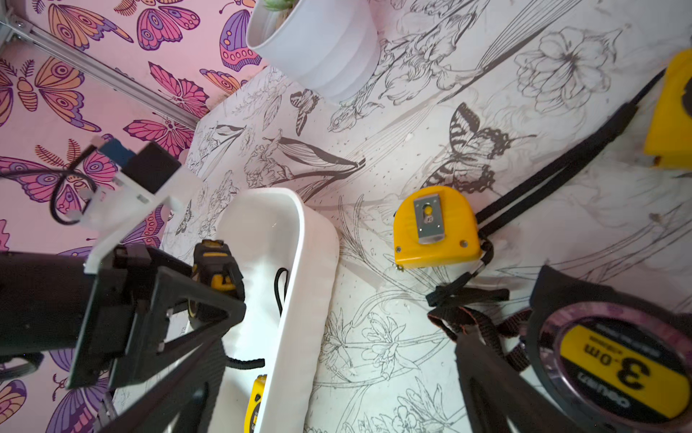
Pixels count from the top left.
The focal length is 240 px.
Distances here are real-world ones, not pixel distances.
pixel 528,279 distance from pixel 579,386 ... 6 cm.
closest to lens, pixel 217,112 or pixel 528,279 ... Pixel 528,279.
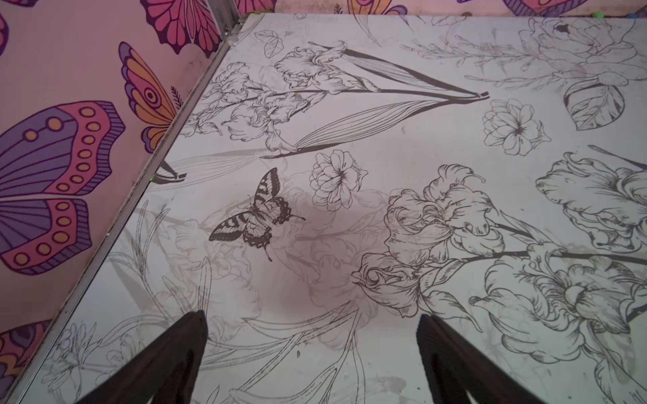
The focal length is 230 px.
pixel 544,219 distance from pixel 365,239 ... 14 cm.
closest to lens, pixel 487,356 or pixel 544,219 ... Pixel 487,356.
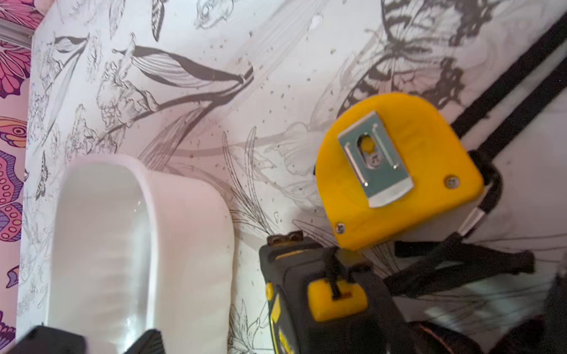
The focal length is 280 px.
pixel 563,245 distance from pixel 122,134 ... 36 cm.
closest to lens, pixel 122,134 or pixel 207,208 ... Pixel 207,208.
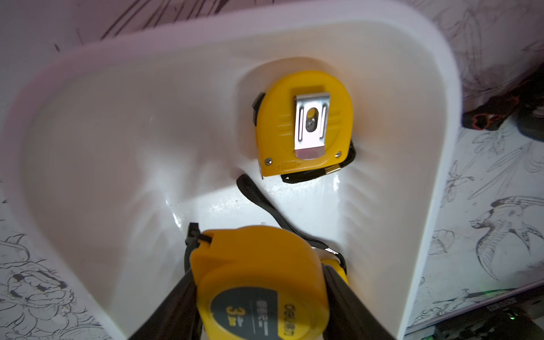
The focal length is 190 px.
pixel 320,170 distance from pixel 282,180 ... 3 cm.
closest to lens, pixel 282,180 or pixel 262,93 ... Pixel 262,93.
